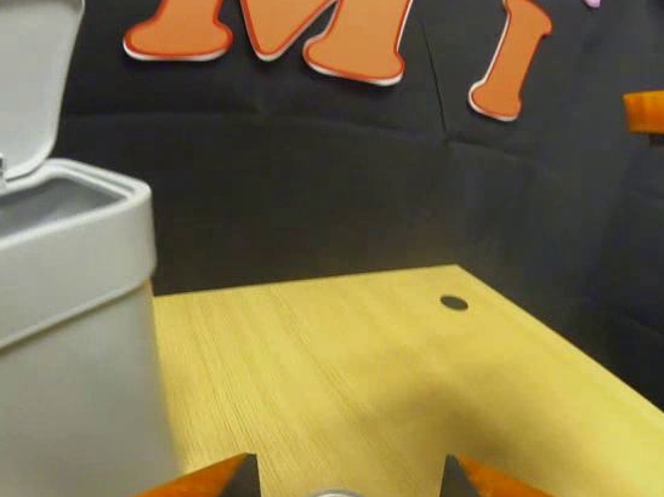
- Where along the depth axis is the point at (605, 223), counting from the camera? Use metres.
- The camera is 0.826 metres from the point at (605, 223).
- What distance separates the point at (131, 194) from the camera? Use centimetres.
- Approximately 19.2 centimetres.
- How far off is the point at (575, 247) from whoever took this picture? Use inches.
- About 35.0 inches from the camera.
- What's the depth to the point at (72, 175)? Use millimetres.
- Estimated at 252 millimetres.
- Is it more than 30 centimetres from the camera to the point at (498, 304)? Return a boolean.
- true
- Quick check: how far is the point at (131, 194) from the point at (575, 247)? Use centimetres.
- Around 102.2 centimetres, point to point.
